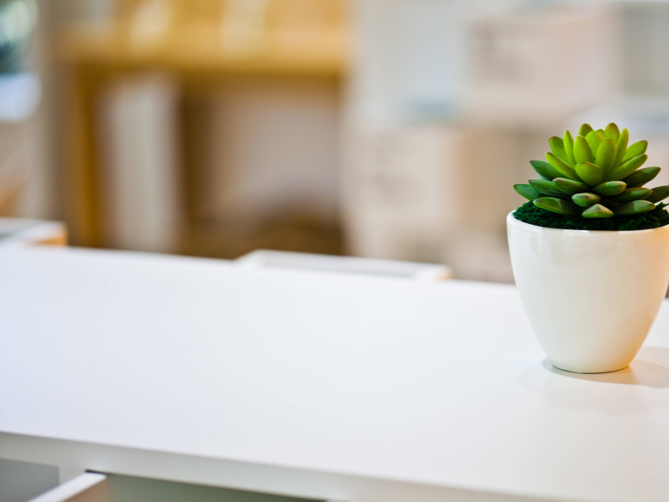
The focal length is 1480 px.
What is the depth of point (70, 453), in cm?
75.0
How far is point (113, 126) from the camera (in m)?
2.872
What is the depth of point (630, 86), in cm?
226.9
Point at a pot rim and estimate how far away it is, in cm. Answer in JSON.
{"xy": [593, 231], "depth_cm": 79.7}
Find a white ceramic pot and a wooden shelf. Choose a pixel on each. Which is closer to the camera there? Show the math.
White ceramic pot: pixel (591, 290), depth ≈ 80.7 cm
Wooden shelf: pixel (209, 50), depth ≈ 266.6 cm
Depths: 80.7 < 266.6
Closer: white ceramic pot
